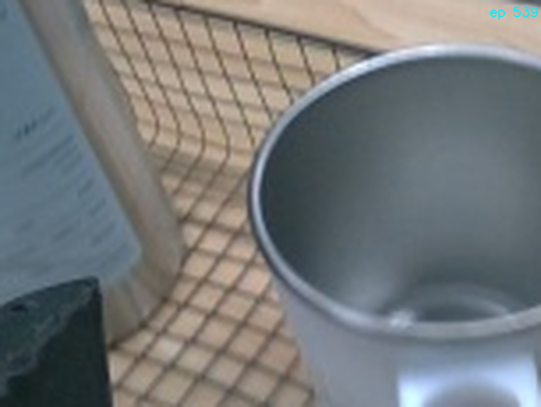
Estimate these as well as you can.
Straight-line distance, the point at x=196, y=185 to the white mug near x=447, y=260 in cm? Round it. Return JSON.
{"answer_cm": 13}

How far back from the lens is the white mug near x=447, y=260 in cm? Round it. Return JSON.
{"answer_cm": 25}

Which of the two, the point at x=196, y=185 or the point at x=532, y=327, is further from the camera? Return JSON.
{"answer": "point at x=196, y=185"}

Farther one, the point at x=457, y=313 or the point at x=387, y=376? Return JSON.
{"answer": "point at x=457, y=313"}

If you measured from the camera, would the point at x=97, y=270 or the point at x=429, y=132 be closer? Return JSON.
{"answer": "point at x=429, y=132"}

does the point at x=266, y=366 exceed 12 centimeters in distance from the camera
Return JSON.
{"answer": true}

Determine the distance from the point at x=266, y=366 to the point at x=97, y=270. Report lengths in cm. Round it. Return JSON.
{"answer_cm": 6}

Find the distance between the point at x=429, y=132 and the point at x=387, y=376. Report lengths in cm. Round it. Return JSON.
{"answer_cm": 9}

